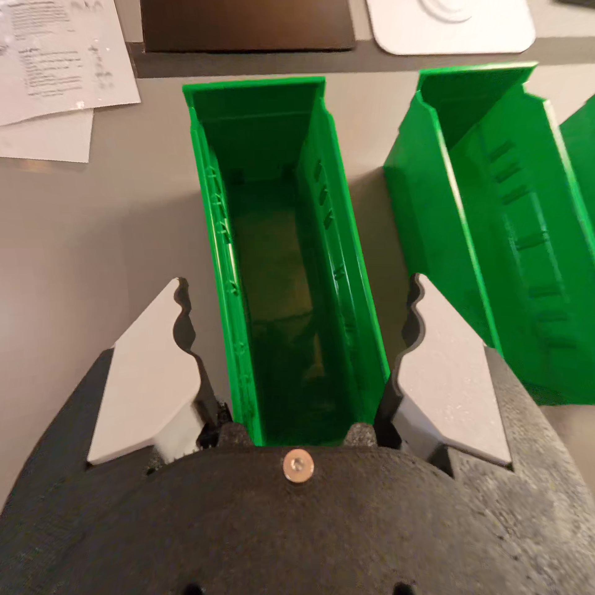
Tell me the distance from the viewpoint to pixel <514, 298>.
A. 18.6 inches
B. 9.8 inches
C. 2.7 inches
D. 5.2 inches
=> B.
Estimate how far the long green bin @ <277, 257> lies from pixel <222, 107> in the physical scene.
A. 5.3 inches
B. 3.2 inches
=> A.
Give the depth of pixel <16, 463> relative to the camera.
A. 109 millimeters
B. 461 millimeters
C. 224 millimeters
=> C.
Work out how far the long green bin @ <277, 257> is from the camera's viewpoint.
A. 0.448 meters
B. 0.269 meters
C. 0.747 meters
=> B.
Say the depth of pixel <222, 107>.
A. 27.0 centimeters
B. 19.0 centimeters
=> B.
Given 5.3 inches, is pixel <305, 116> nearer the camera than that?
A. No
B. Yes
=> A.
